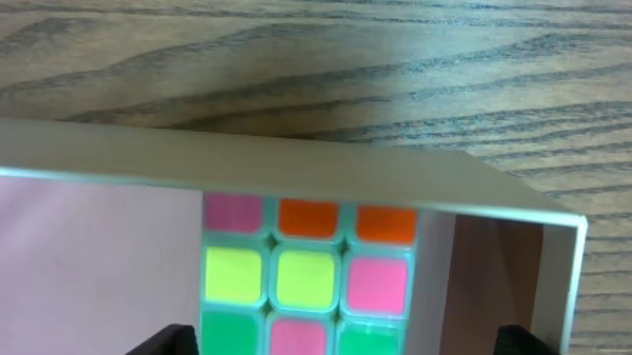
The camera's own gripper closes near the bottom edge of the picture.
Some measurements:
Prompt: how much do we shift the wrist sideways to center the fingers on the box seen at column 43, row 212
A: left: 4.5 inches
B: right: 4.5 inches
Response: A

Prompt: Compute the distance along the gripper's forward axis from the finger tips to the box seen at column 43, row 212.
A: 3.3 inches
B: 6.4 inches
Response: A

